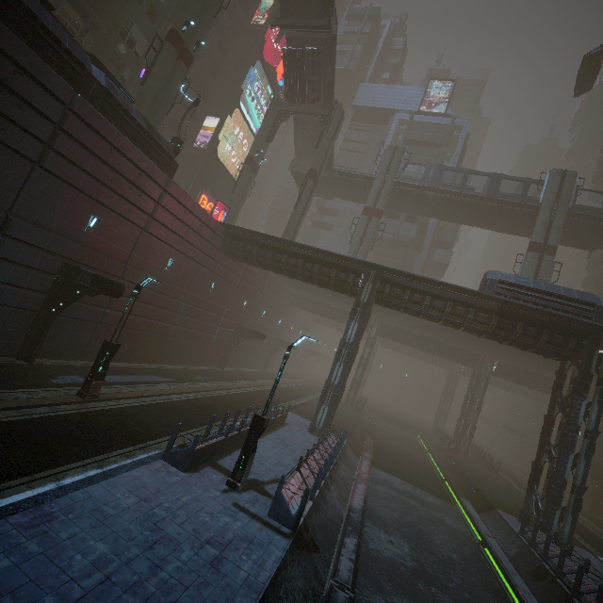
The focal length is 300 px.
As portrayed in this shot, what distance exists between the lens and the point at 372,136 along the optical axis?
5572 cm

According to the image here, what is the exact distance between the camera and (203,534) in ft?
24.9

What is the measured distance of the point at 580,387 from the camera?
17.0 metres

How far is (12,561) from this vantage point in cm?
528

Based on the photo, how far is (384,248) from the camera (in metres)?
46.5

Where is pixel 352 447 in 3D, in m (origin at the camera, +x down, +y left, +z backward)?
(11.39, -4.02, -23.59)

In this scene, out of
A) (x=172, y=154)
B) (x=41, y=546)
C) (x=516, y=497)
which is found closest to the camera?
(x=41, y=546)

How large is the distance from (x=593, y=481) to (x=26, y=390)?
155 feet

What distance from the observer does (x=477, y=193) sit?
3319 centimetres

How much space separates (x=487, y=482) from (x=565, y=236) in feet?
87.3

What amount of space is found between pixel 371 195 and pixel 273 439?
91.4 ft

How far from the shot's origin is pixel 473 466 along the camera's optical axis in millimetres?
30672

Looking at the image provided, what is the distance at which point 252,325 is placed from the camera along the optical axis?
116 ft

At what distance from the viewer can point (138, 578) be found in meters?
5.82

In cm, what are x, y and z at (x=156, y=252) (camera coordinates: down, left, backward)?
(-318, 947, -1973)

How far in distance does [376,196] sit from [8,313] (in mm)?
32091

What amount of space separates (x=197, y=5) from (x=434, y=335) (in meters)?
37.8

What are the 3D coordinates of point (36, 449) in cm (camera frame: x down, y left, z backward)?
(410, 733, -834)

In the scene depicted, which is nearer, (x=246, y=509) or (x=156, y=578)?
(x=156, y=578)

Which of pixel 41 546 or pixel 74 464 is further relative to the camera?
pixel 74 464

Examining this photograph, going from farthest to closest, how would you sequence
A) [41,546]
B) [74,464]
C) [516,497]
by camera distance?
1. [516,497]
2. [74,464]
3. [41,546]

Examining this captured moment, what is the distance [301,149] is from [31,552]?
3980 centimetres

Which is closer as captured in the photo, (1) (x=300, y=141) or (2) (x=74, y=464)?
(2) (x=74, y=464)
